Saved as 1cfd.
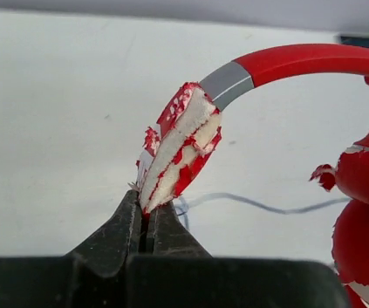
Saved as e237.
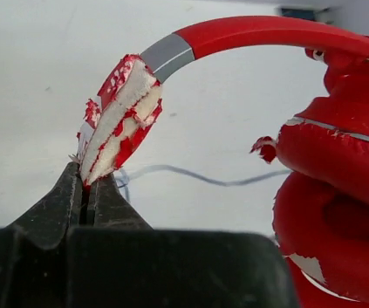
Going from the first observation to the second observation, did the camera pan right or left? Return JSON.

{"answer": "right"}

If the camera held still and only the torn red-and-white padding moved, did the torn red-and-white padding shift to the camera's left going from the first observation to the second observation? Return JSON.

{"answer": "yes"}

